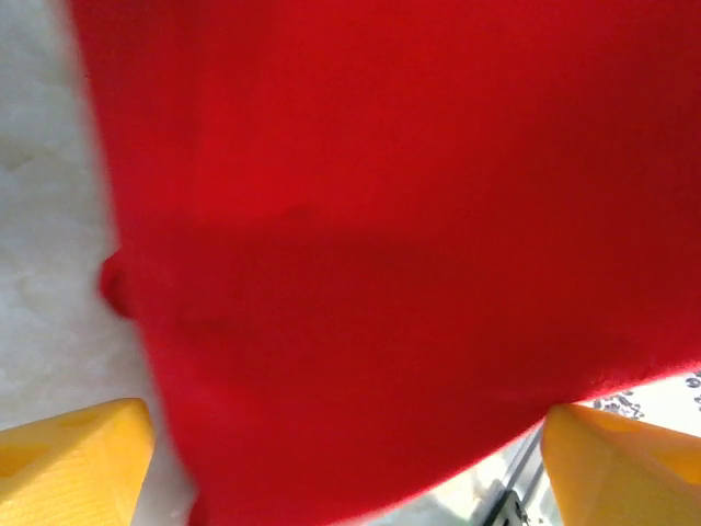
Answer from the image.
distance from camera to the spot at pixel x=645, y=488? (Unit: cm) Return JSON.
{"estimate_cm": 6.4}
Distance of the spot at pixel x=45, y=480 from the lens? (Unit: cm) Return JSON.
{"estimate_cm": 6.3}
How far is the spot at pixel x=123, y=466 from me, looking through this camera? (Unit: cm) Return JSON.
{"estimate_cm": 8.4}
